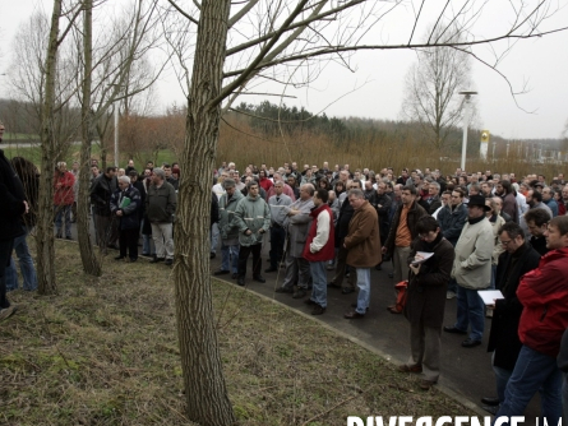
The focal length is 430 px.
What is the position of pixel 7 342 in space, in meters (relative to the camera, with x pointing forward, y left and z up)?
(3.68, 2.29, -1.07)

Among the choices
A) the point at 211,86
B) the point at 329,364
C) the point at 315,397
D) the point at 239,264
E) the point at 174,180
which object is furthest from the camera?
the point at 174,180

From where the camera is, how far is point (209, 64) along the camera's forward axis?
8.39 feet

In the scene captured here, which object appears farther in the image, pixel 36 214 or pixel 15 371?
pixel 36 214

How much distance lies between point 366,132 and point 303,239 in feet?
64.4

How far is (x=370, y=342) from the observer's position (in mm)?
5652

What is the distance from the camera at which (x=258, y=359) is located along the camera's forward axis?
4628 millimetres

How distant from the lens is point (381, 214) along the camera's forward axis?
29.8ft

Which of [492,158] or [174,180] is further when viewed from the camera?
[492,158]

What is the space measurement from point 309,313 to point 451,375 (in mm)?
2374

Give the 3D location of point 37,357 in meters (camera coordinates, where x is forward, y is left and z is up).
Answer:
(3.48, 1.92, -1.13)

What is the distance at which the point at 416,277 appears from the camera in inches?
183

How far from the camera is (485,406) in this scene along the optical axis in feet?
13.9

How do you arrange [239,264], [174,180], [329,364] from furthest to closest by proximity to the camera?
1. [174,180]
2. [239,264]
3. [329,364]

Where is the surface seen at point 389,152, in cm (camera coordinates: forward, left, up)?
(2417, -598, 343)

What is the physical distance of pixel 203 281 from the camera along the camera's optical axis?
2709 millimetres

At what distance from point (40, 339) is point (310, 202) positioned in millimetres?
4722

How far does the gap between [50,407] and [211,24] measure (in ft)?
8.68

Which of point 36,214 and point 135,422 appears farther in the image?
point 36,214

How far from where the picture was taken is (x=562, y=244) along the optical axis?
3470mm

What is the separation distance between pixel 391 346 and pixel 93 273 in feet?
15.2

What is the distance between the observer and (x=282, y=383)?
4.17m

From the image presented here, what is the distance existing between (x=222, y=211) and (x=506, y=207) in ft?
19.0
